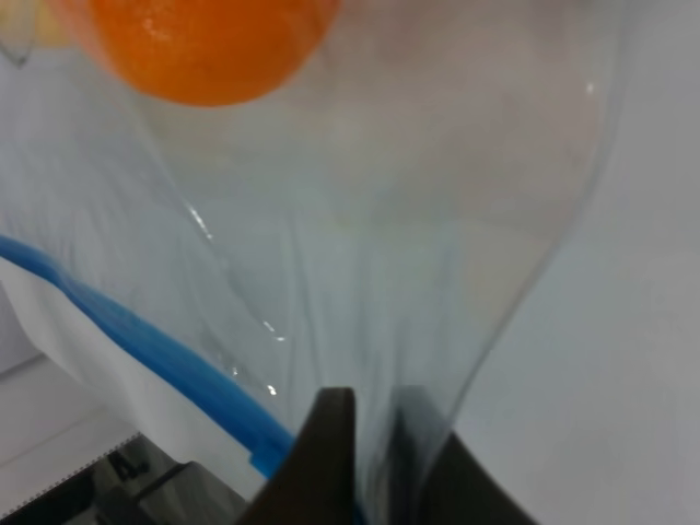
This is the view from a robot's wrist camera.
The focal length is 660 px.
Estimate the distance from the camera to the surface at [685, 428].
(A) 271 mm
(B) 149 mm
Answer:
B
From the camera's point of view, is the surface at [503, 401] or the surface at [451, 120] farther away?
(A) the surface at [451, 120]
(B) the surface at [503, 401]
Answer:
B
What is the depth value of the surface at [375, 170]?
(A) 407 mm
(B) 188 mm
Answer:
B
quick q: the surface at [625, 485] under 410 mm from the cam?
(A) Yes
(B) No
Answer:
A
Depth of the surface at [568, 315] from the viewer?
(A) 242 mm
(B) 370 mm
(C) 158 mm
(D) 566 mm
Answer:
C
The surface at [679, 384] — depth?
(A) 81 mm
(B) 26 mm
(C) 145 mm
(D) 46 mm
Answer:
C
